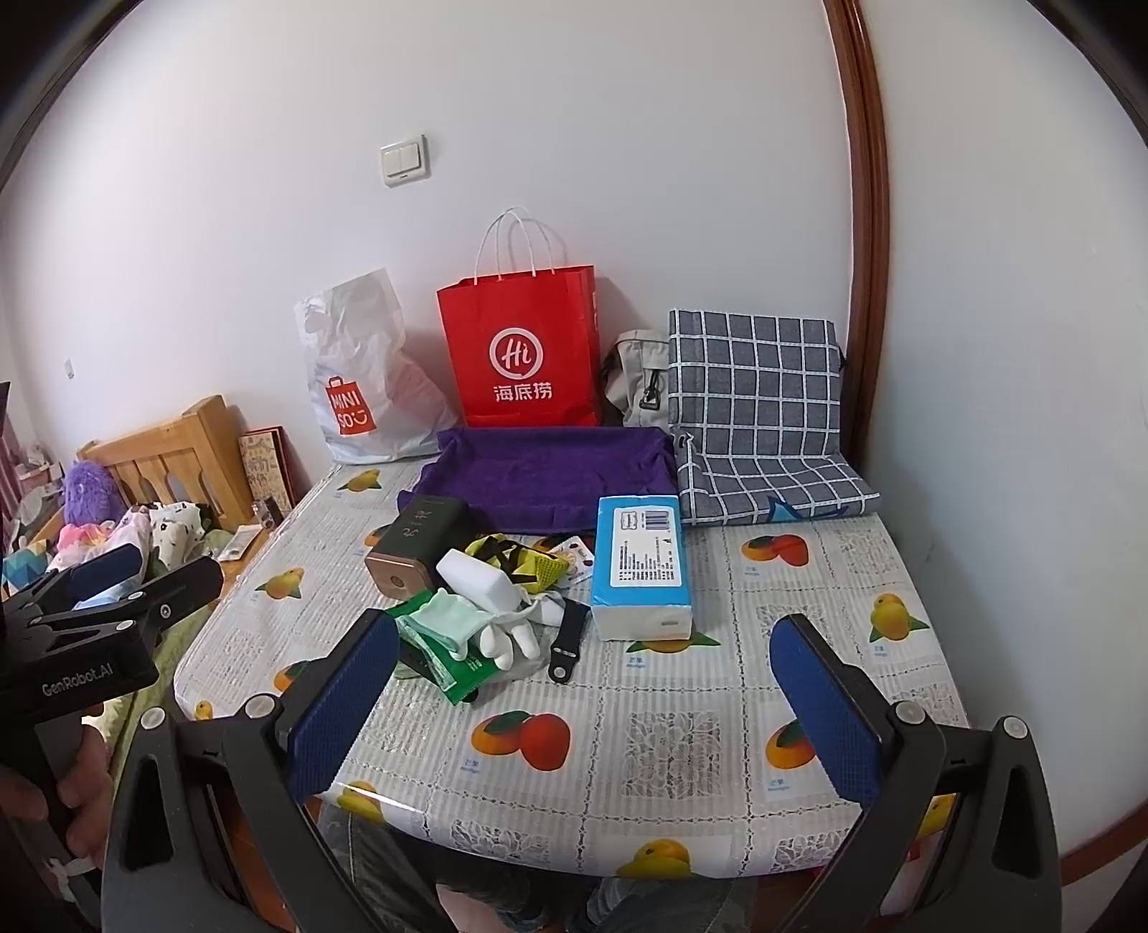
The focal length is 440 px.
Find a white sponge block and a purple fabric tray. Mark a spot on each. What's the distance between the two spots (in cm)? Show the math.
White sponge block: pixel (479, 580), depth ≈ 40.4 cm
Purple fabric tray: pixel (549, 477), depth ≈ 64.1 cm
Offset across the image ≈ 11.4 cm
Depth offset = 64.1 - 40.4 = 23.7 cm
Distance = √(offset across the image² + depth offset²) = √(11.4² + 23.7²) = 26.3 cm
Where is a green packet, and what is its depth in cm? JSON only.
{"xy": [467, 668], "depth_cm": 36.0}
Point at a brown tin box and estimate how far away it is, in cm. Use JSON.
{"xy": [415, 546], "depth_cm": 44.7}
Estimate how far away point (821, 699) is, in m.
0.08
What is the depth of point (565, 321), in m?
0.63
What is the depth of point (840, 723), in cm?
7.0
